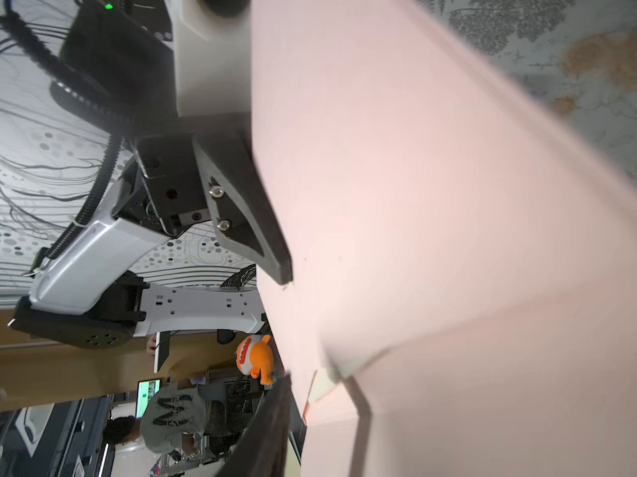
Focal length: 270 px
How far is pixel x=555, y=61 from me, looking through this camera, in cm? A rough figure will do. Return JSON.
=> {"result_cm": 23}
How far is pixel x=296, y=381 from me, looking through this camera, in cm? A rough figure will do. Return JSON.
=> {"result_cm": 14}
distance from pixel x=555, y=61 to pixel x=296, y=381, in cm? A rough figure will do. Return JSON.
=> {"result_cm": 33}
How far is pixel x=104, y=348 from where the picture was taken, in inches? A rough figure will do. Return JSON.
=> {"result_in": 15}
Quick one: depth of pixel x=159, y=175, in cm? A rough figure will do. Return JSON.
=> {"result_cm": 15}
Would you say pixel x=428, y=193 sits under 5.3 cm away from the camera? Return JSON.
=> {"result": true}
